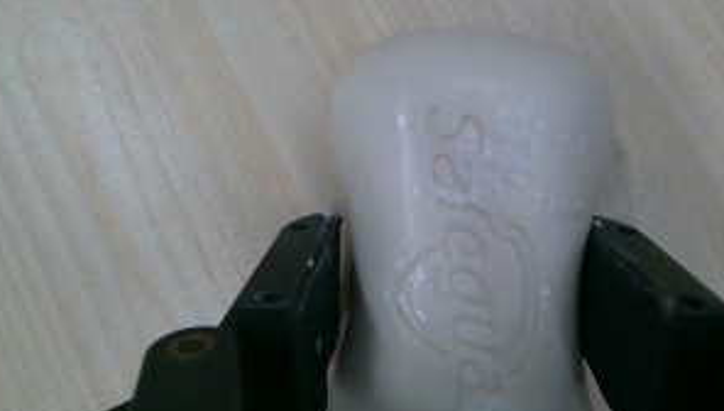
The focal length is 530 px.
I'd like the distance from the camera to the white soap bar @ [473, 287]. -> 2.9 inches
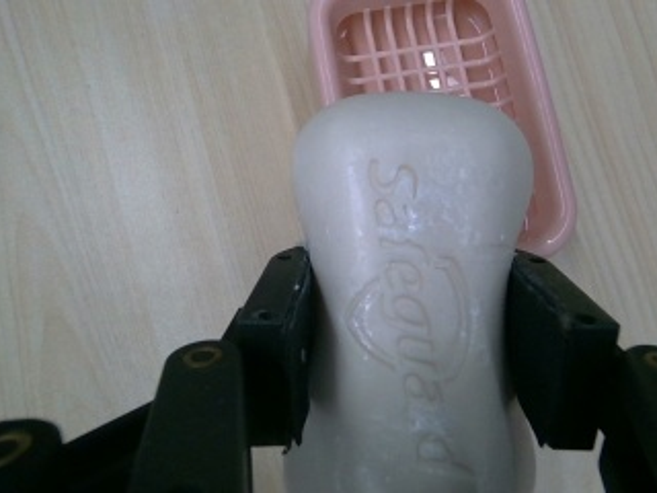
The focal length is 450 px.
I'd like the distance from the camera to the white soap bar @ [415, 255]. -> 2.7 inches
